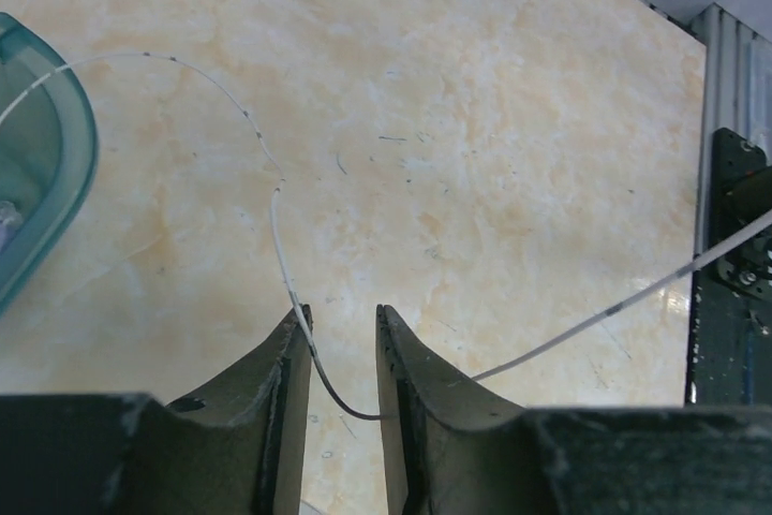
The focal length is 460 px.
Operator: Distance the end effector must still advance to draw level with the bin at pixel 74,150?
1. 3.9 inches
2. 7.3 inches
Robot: 1
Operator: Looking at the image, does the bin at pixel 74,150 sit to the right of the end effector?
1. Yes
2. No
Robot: 2
